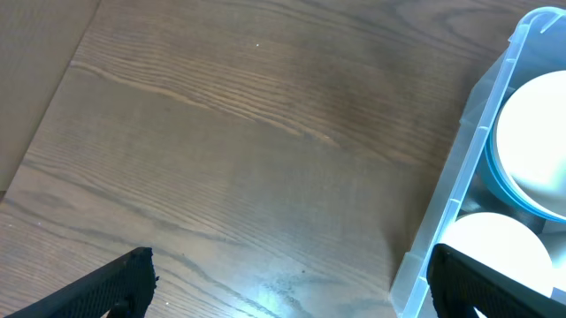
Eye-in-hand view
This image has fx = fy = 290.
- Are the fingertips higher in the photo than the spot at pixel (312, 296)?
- Yes.
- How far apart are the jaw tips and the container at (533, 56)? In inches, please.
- Roughly 17.2 inches.
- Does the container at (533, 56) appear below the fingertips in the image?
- No.
